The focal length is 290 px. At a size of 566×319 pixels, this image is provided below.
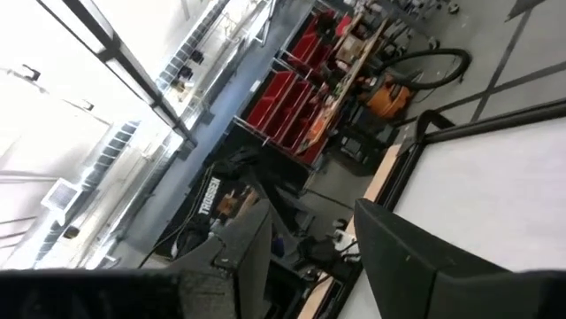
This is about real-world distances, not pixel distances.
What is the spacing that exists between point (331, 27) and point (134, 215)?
13.498 ft

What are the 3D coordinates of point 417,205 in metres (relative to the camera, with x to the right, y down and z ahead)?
(0.278, 0.091, 0.591)

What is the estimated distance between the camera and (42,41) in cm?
229.8

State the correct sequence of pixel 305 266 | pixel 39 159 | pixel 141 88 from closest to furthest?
1. pixel 305 266
2. pixel 141 88
3. pixel 39 159

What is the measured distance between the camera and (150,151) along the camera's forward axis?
13.628ft

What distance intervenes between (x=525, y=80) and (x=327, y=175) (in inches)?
107.26

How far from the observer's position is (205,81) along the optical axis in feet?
13.905

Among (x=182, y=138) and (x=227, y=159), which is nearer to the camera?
(x=227, y=159)

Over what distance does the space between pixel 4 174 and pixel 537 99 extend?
13.932ft

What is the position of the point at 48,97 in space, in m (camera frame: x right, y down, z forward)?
(-2.203, -0.599, 2.643)

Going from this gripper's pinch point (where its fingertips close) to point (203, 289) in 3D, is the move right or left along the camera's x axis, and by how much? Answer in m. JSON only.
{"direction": "left", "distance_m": 0.022}

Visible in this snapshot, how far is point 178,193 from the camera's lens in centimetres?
439.3

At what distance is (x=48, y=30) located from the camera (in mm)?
2296

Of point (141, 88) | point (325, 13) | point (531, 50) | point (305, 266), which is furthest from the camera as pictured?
point (325, 13)

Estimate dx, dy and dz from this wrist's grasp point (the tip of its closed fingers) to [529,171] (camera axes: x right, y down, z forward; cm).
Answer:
(34.2, -0.4, 29.7)

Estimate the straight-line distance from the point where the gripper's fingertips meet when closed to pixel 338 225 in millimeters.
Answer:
2782

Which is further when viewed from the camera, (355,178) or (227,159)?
(355,178)

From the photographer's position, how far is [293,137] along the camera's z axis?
13.887ft

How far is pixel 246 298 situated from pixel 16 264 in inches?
179.19

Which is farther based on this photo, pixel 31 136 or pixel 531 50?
pixel 31 136

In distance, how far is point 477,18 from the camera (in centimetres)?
272.0

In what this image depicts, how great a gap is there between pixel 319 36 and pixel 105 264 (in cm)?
471.3

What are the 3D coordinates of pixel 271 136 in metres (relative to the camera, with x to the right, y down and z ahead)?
(-0.187, -0.356, 4.196)

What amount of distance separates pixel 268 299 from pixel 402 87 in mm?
2480

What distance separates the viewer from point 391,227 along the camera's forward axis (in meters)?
0.079

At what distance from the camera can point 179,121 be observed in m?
3.964

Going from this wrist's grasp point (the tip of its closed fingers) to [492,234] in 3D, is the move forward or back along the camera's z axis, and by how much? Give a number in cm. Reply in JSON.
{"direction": "forward", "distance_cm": 29.4}
